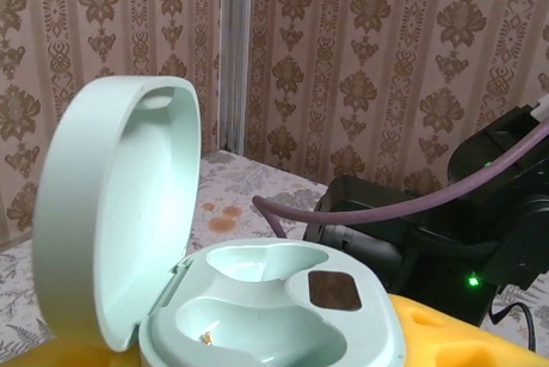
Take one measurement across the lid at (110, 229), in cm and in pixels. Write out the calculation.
Real size ≈ 3.5 cm
Opposite edges: (91, 342), (138, 76)
Size in pixels = √((138 - 91)² + (342 - 76)²) = 270 px
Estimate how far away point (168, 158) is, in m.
0.098
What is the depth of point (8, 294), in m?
0.515
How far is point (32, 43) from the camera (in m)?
0.588
